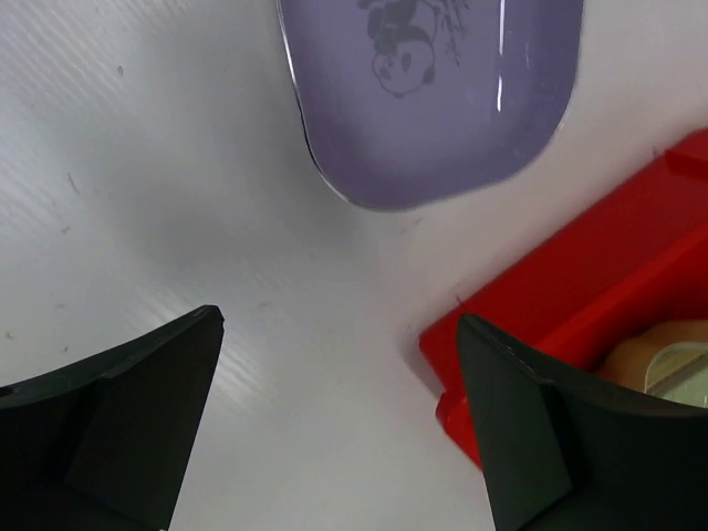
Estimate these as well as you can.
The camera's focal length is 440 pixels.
Which is closer to the camera if you compare the spot at pixel (451, 343) and the spot at pixel (179, 399)?

spot at pixel (179, 399)

What's the camera depth reading for the spot at pixel (417, 416)? I need it in centimetres. Leave out the unit.

35.6

Could you tell me how far apart the spot at pixel (417, 416) and the spot at pixel (179, 399) really are? I need it in centimetres. Leave out the unit.

27.3

Need to know if the spot at pixel (316, 72) is further from the camera than the spot at pixel (595, 298).

no

